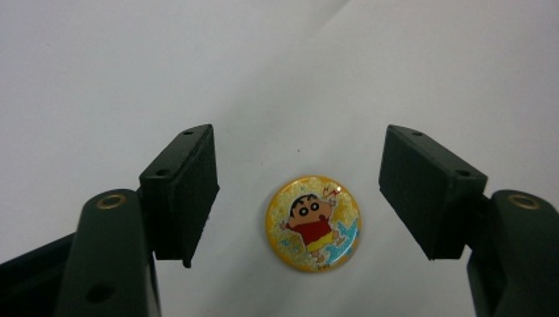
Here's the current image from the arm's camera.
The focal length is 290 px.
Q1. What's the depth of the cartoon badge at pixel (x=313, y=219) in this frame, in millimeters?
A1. 132

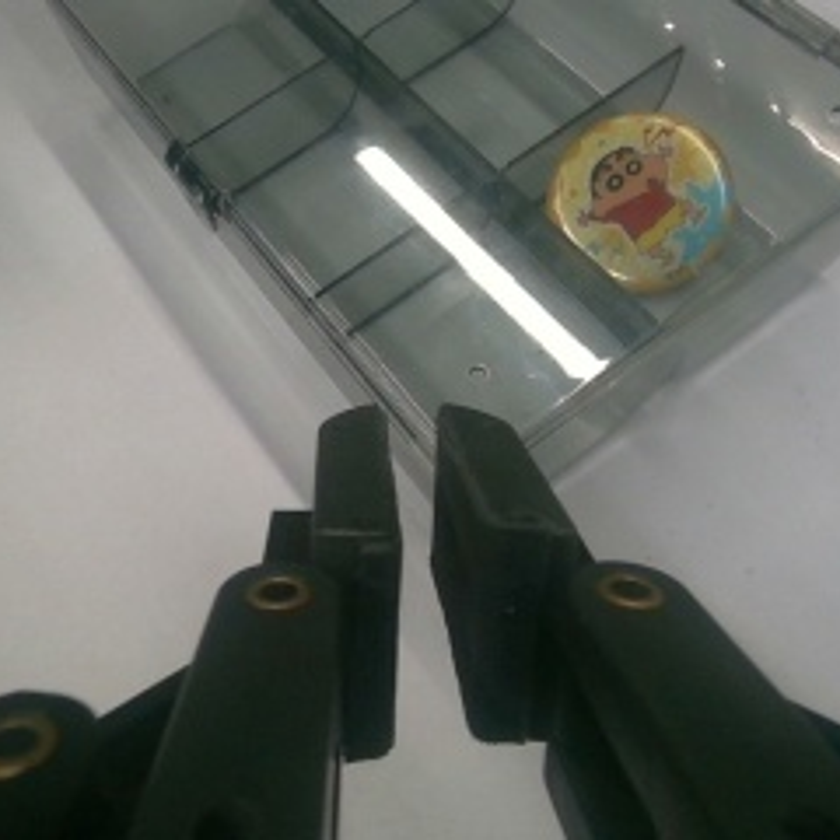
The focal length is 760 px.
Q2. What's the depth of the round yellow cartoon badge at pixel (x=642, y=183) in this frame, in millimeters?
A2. 179

